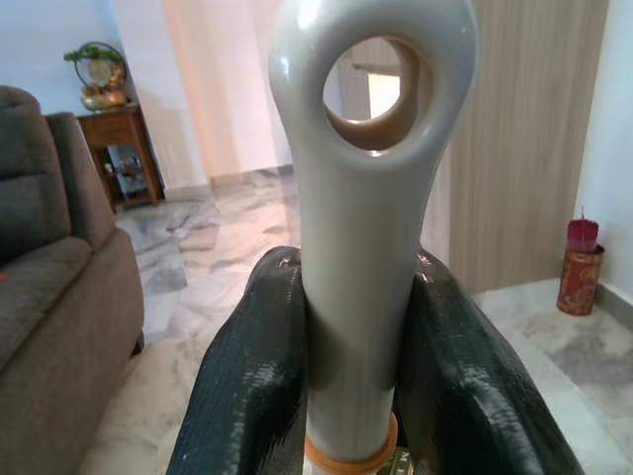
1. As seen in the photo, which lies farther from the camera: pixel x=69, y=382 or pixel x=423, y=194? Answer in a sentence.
Comparing how far pixel x=69, y=382 and pixel x=423, y=194 are from the camera, the farther is pixel x=69, y=382.
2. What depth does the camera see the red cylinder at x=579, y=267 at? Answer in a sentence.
In camera coordinates, the red cylinder at x=579, y=267 has a depth of 120cm.
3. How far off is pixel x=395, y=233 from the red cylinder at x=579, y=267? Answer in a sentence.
The estimated distance from pixel x=395, y=233 to the red cylinder at x=579, y=267 is 137cm.
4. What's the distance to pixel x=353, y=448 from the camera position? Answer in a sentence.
The distance between the lens and pixel x=353, y=448 is 9cm.
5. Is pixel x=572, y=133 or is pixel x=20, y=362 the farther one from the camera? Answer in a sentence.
Of the two, pixel x=572, y=133 and pixel x=20, y=362, the farther is pixel x=572, y=133.
